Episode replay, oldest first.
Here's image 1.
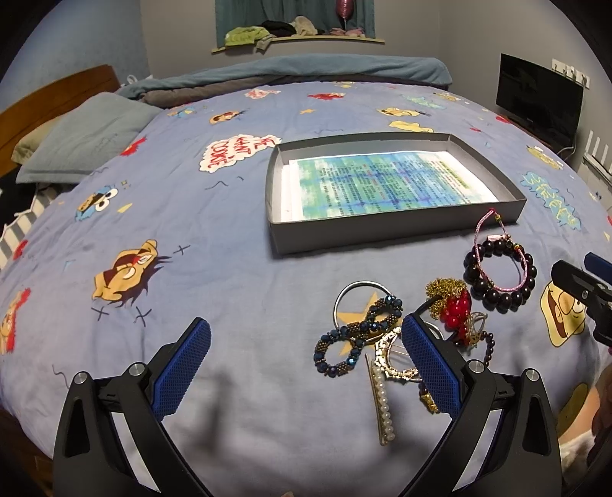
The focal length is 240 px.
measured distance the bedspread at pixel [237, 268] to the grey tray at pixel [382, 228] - 0.132 m
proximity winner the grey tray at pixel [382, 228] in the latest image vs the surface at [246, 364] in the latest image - the surface at [246, 364] in the latest image
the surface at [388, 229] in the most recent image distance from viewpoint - 0.196 m
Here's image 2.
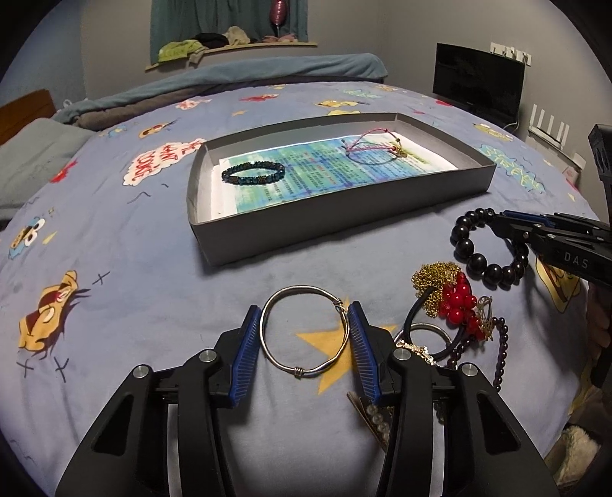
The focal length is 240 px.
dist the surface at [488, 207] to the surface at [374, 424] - 0.218 m
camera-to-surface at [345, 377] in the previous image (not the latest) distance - 0.139 m
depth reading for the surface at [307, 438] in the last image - 0.081 m
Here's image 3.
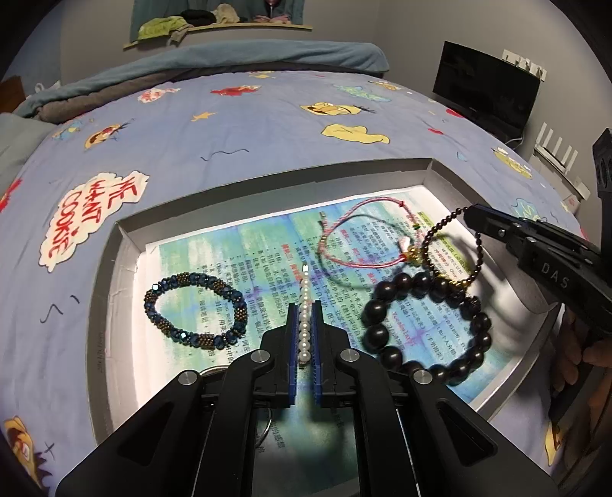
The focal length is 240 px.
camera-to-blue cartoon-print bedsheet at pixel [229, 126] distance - 0.303 m
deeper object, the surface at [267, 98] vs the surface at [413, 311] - the surface at [267, 98]
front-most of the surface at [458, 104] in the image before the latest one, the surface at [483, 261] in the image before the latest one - the surface at [483, 261] in the image before the latest one
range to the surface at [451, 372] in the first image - 0.061 m
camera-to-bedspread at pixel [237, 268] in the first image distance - 0.206 m
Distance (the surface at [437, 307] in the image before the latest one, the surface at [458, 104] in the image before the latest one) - 1.762 m
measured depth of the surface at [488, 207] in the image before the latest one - 0.179 m
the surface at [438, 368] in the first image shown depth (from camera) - 0.067 m
